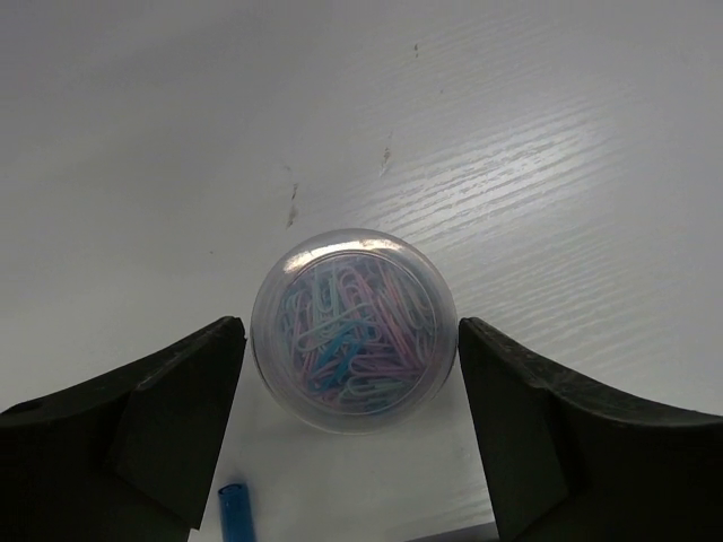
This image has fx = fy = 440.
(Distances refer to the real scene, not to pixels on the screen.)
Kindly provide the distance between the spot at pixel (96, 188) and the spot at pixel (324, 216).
10.0 cm

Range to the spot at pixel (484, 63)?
16.9 cm

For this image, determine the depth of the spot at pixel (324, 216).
17.4 cm

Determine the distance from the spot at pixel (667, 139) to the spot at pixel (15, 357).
27.6 cm

